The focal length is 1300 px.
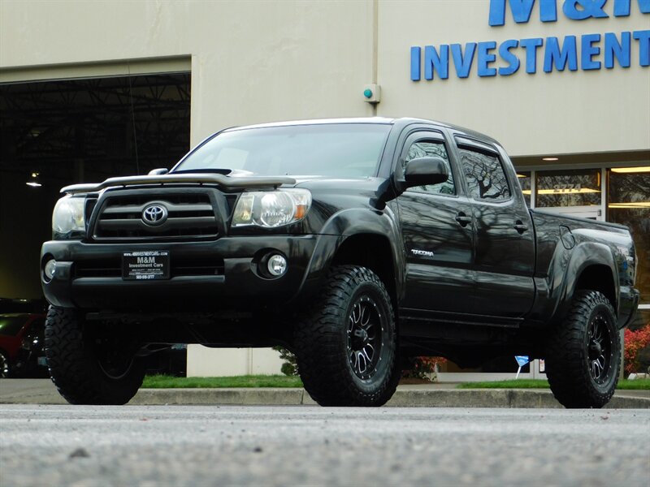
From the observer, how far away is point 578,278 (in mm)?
9922

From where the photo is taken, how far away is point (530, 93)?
18.3 metres

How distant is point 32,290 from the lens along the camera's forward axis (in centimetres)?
4700

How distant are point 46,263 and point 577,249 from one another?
4088 millimetres

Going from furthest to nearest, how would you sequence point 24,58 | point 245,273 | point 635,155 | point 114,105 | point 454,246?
1. point 114,105
2. point 24,58
3. point 635,155
4. point 454,246
5. point 245,273

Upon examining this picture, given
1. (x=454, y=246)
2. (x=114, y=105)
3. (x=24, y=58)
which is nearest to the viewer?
(x=454, y=246)

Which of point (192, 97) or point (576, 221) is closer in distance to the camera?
point (576, 221)

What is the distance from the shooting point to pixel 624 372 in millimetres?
17266

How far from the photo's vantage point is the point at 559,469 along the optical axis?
119 inches

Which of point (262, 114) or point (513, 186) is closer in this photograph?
point (513, 186)

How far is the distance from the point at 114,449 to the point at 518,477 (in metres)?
1.15

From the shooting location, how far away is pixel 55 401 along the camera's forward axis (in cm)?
1466

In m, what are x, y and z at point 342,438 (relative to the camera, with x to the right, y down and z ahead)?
(0.05, 0.58, 3.85)

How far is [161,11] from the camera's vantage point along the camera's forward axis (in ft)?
68.0

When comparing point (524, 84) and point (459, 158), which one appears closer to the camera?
point (459, 158)

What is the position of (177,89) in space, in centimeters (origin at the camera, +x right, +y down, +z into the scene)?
(-388, -405, 3425)

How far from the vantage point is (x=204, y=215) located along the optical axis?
744 cm

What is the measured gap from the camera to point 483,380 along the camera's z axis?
18891 millimetres

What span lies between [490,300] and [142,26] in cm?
1314

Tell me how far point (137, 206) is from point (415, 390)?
6.74 meters

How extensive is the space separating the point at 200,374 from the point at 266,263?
12.6 meters

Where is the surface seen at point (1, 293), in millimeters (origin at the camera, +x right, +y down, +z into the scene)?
(-11268, 1739, 45281)

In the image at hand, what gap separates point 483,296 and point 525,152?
32.1 ft
